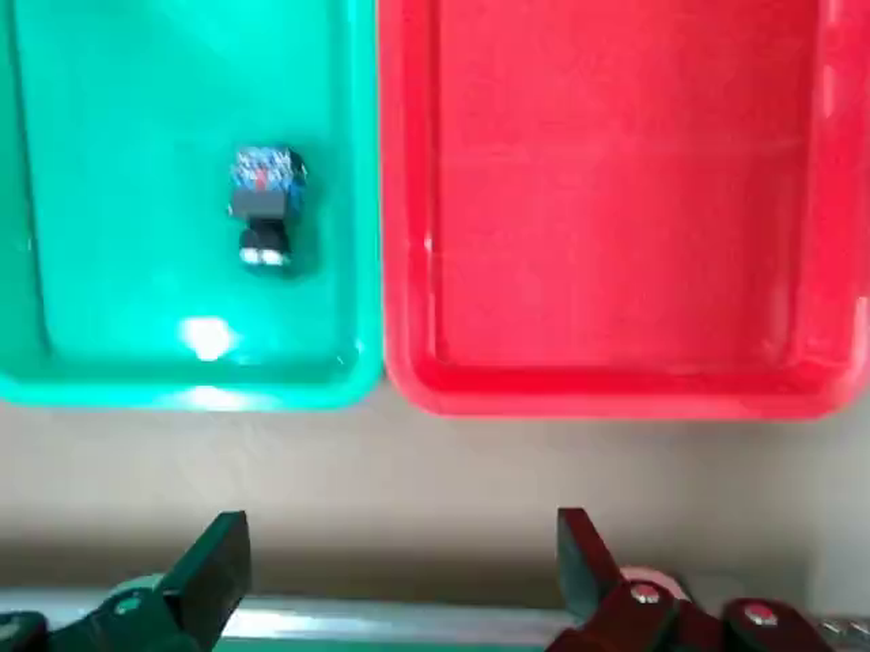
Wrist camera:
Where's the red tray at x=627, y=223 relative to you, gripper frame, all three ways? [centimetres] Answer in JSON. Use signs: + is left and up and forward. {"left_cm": -12, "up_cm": 10, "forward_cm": 16}
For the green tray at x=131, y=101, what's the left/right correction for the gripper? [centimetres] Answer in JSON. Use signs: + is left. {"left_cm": 18}
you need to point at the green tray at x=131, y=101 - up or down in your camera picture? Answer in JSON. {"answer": "up"}
